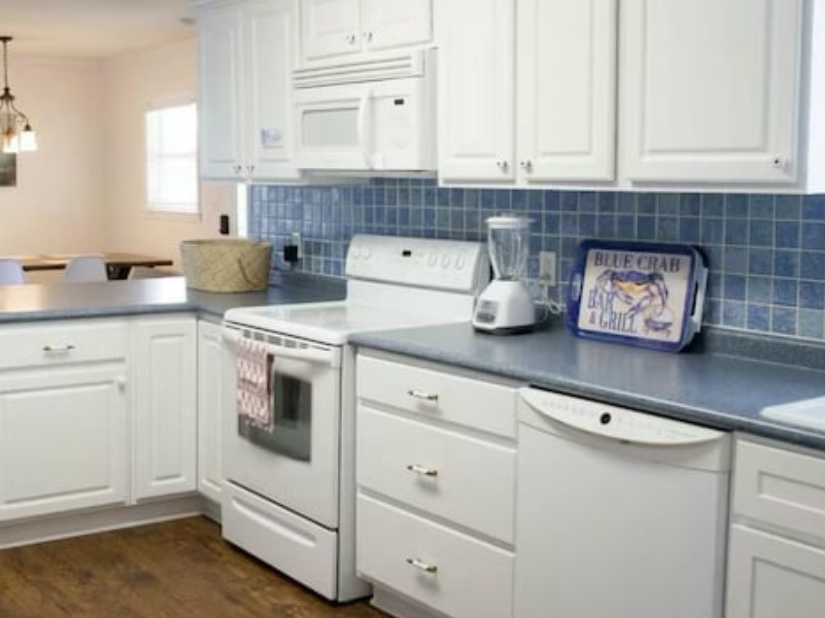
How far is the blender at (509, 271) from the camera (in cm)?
328.3
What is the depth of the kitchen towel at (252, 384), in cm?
362.7
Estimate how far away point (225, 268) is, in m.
4.445
